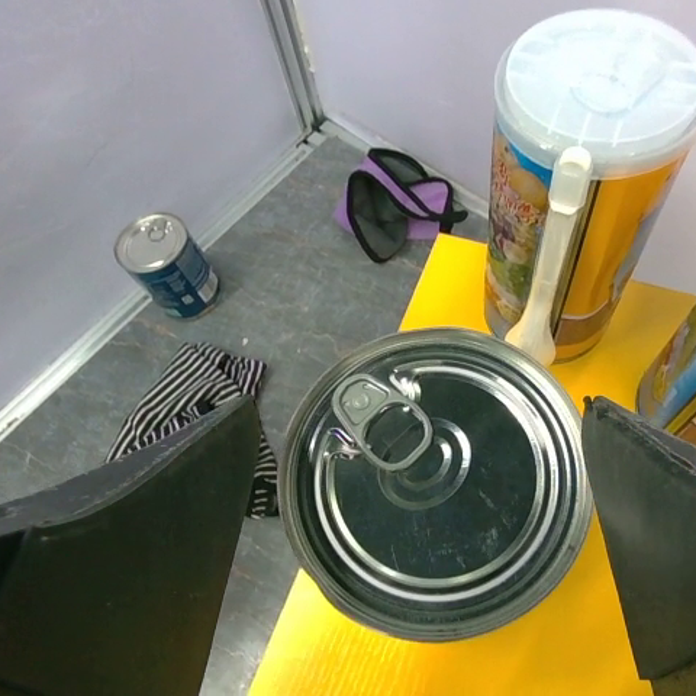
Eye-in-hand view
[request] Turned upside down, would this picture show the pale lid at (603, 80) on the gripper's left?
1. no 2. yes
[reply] 2.
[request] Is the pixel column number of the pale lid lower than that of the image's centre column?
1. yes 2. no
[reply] 2.
